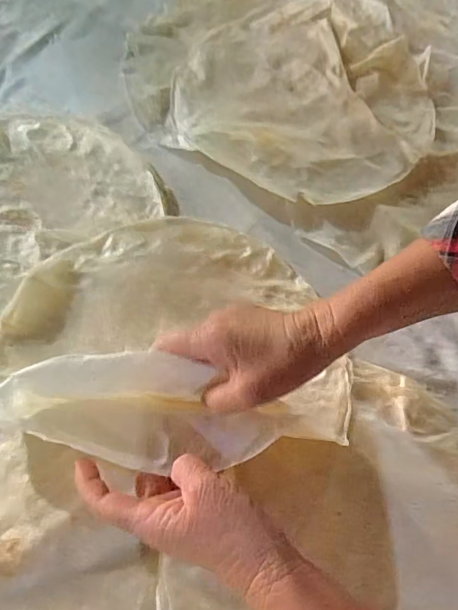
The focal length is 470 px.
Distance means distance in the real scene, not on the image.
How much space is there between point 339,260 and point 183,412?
0.270 m

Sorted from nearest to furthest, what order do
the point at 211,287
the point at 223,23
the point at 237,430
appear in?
1. the point at 237,430
2. the point at 211,287
3. the point at 223,23

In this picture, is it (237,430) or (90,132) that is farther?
(90,132)

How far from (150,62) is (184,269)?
0.330m

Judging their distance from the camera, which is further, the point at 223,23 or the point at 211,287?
the point at 223,23

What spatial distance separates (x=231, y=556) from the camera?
0.848 feet

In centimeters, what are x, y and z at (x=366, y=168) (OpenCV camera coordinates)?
(16.2, -15.4, 56.3)

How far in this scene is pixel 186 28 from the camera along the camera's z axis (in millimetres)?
722

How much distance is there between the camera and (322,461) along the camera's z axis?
0.405 meters

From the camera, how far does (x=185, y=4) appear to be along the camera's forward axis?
0.748 meters

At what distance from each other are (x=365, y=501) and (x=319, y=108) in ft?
1.537

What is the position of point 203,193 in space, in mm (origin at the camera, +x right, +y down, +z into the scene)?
(-27, -127, 590)

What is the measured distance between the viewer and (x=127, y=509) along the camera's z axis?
290 millimetres

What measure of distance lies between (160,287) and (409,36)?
1.511 feet

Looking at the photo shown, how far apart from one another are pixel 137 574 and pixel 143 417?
13.3cm

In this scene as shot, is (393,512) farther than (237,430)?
Yes

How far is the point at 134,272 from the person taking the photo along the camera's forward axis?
1.702ft

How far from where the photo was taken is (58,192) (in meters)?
0.597

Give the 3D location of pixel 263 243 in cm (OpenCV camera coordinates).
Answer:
(4.1, -6.6, 54.0)

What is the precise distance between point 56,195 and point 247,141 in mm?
230

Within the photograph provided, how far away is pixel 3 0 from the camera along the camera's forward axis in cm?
76.3

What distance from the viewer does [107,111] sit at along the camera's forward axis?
65.7 centimetres

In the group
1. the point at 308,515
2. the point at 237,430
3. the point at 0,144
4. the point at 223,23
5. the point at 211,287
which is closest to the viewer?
the point at 237,430
